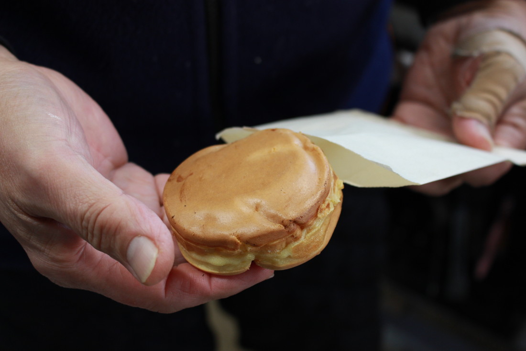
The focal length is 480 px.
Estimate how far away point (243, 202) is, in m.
0.198
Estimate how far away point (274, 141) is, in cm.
22.1
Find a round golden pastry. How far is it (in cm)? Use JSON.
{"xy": [253, 203], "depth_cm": 19.7}
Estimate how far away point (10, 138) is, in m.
0.183
